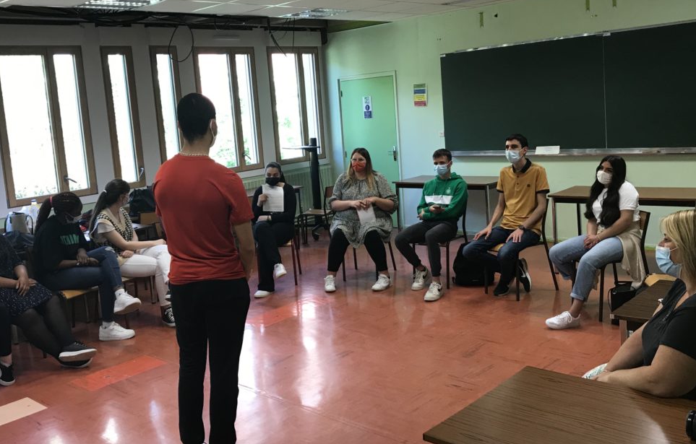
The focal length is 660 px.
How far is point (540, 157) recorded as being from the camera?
7397 millimetres

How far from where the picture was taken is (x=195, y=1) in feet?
19.4

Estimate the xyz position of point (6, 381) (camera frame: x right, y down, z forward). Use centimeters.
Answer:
(-223, 104, 428)

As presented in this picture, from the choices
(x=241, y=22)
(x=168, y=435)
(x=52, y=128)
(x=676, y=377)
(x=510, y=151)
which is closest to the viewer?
(x=676, y=377)

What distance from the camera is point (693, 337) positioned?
1.98 metres

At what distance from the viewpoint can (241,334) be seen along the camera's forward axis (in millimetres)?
2847

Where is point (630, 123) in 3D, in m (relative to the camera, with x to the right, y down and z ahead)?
(2.82, -0.98, 6.69)

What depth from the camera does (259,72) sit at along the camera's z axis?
28.7 ft

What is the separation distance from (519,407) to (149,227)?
18.1 ft

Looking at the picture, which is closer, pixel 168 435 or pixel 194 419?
pixel 194 419

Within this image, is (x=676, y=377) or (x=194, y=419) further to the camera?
(x=194, y=419)

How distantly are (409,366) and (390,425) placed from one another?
2.61 feet

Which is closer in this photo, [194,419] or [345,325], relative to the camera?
[194,419]

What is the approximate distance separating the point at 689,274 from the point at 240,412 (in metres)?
2.42

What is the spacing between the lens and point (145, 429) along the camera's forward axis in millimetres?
3505

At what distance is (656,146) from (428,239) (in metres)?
2.60

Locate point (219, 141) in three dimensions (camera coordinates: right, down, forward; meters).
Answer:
(-1.64, -1.03, 8.32)

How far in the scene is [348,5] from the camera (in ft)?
22.4

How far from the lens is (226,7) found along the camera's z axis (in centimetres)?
644

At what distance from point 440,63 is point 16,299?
5.53 meters

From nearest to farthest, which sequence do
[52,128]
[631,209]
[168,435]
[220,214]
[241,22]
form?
1. [220,214]
2. [168,435]
3. [631,209]
4. [52,128]
5. [241,22]

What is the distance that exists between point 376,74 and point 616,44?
10.2 feet

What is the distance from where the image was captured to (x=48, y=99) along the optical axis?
6786 millimetres
